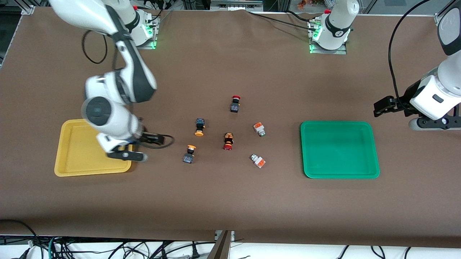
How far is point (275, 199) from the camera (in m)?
1.009
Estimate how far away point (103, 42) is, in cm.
126.5
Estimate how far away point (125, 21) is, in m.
1.112
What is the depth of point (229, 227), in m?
0.964
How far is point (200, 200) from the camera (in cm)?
100.4
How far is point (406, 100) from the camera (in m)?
0.578
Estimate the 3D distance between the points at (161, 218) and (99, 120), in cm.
58.0
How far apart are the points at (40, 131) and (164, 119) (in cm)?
58.2
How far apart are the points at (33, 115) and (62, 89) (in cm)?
17.8
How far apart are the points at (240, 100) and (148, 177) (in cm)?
54.9
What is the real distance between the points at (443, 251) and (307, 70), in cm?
96.5
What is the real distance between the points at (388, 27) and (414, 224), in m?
1.020
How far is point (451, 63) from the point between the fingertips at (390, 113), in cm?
25.3
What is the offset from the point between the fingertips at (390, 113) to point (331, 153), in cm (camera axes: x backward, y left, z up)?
-37.9, 1.2, -15.5
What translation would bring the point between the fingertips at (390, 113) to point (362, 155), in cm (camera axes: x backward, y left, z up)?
-37.7, -12.6, -16.5
